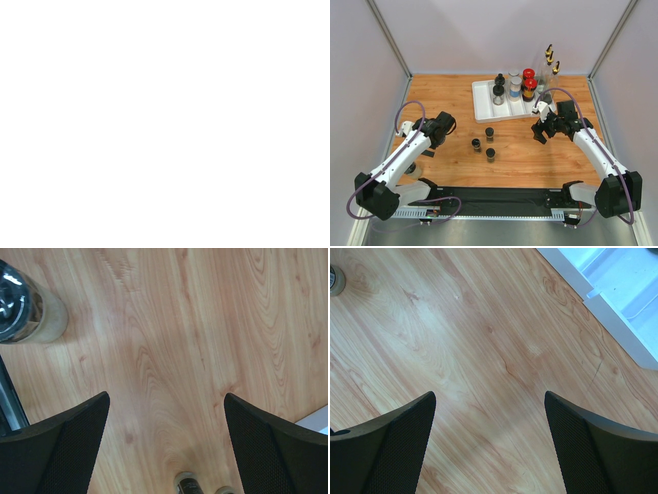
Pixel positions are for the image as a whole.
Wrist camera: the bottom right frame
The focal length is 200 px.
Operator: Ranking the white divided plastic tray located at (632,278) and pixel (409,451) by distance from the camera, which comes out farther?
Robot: The white divided plastic tray located at (632,278)
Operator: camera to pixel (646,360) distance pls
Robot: 24.6 centimeters
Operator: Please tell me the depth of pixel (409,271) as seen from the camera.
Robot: 25.5 centimeters
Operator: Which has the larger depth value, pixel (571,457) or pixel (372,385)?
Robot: Pixel (372,385)
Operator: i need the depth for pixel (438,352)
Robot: 26.8 centimeters
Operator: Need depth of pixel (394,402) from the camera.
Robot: 27.4 centimeters
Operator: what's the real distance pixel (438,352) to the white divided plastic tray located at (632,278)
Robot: 27.3 centimeters
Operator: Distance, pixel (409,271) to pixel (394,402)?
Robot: 17.7 centimeters
